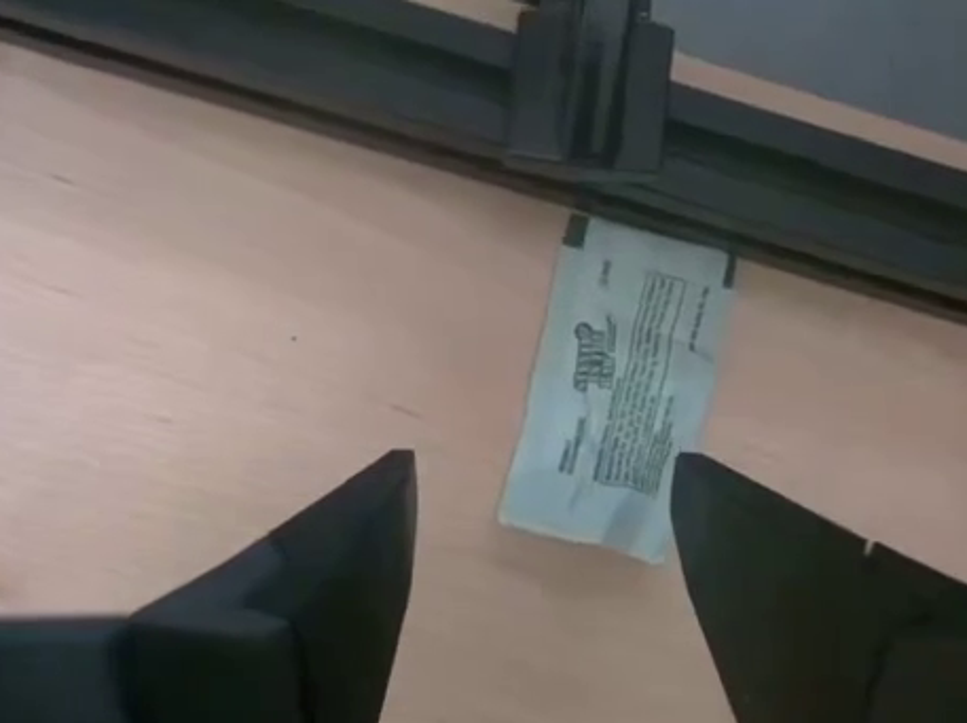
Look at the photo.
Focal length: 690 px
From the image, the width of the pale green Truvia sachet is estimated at 3.4 cm.
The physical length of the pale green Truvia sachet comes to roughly 6.0 cm.
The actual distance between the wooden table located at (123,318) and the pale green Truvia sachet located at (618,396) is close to 9.2 cm.
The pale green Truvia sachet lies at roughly 13.0 cm from the camera.
